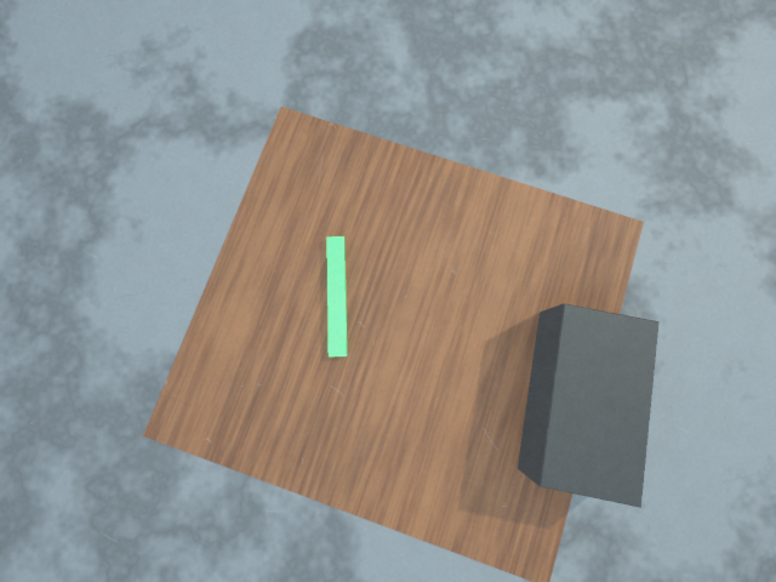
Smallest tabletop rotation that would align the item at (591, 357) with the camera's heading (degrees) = 13
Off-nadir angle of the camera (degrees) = 10
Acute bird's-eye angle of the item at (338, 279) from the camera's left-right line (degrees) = 88
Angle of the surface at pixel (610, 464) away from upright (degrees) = 90
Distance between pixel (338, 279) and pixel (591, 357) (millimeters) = 199
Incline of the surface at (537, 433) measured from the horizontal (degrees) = 90
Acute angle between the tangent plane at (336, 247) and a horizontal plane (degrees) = 0
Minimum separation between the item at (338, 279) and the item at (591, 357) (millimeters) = 149
